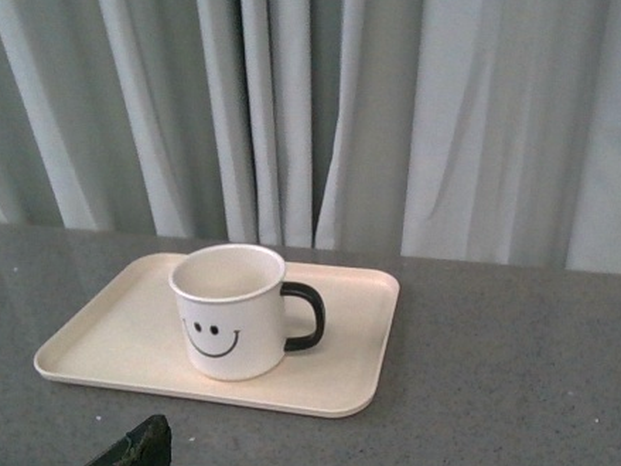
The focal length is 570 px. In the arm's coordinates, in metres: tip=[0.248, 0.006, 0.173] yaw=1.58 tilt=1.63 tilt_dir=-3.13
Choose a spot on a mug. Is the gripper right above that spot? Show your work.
Mug: at (232, 312)
Where the gripper would land: below the image
Gap right in the image ~ -0.108 m
Gap up in the image ~ 0.304 m
Image right, in the arm's axes = (cos(yaw), sin(yaw)) = (cos(1.58), sin(1.58)) = (-0.009, 1.000)
Image up, in the arm's axes = (-sin(yaw), cos(yaw)) = (-1.000, -0.009)
Move = gap right * image right + gap up * image up = -0.108 * (-0.009, 1.000) + 0.304 * (-1.000, -0.009) = (-0.303, -0.111) m
Target = tip + move = (0.248, 0.006) + (-0.303, -0.111) = (-0.055, -0.105) m
Distance to move = sqrt((-0.303)**2 + (-0.111)**2) = 0.323 m
Lined up (within 0.02 m)? 0.323 >= 0.02, so no
